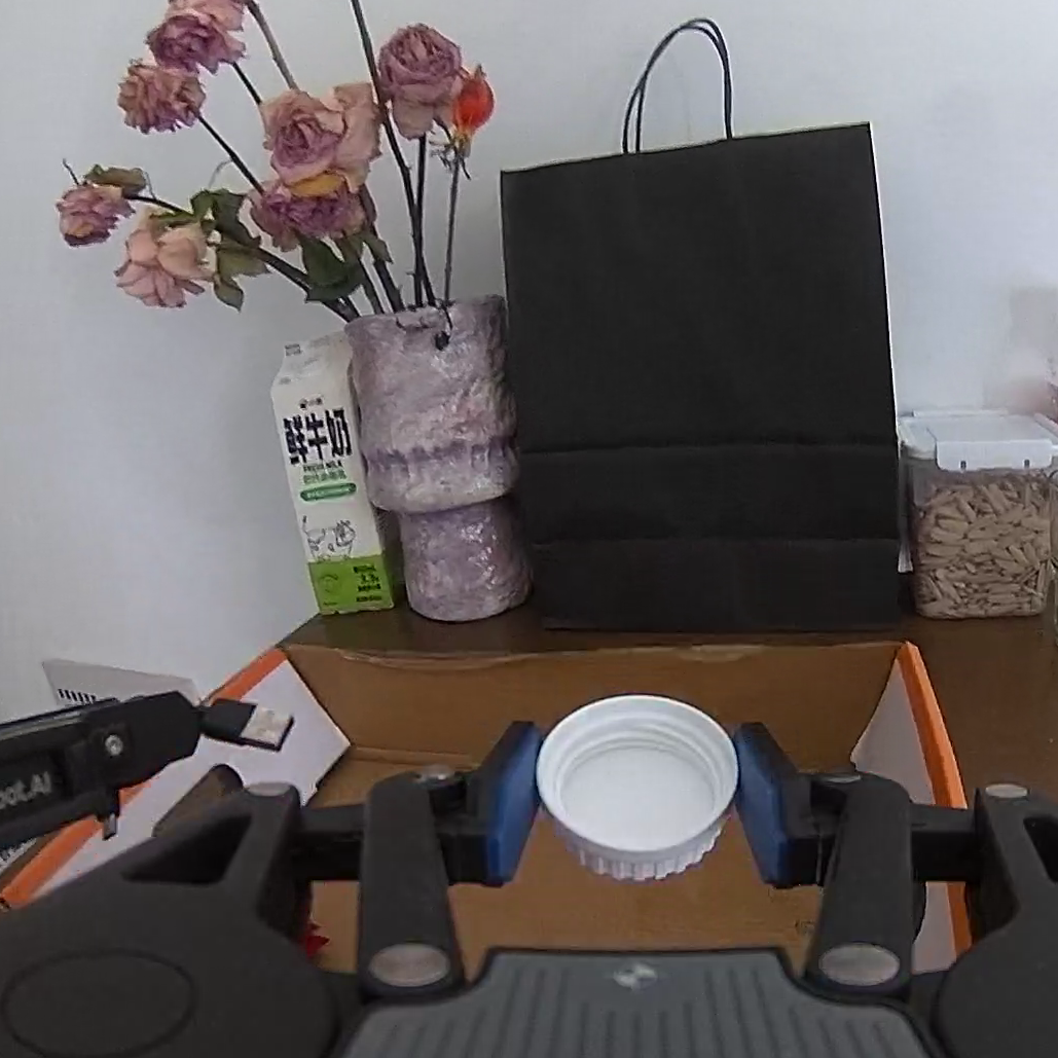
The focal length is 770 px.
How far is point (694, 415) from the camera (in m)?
0.496
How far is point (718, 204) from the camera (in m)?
0.450
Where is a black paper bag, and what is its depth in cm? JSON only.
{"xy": [704, 373], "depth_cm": 48.5}
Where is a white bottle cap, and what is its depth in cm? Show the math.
Pixel: (634, 785)
Opposite edges: (540, 755), (726, 816)
Span in pixels = sqrt((726 - 540)^2 + (816 - 755)^2) = 196 px
Real span ≈ 3.2 cm
Distance from the camera = focal length * real span / span in pixels = 770 * 3.2 / 196 = 12.6 cm
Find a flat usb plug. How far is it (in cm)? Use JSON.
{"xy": [252, 725], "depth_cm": 16.2}
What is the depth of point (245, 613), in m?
0.812
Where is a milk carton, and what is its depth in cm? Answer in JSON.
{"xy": [334, 497], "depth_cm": 60.1}
